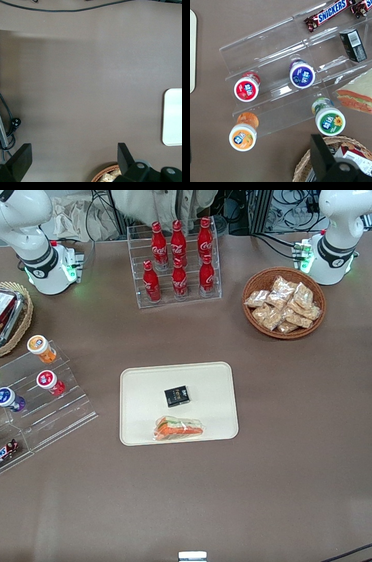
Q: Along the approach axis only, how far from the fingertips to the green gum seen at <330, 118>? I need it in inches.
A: 9.2
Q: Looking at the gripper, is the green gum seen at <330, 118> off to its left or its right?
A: right
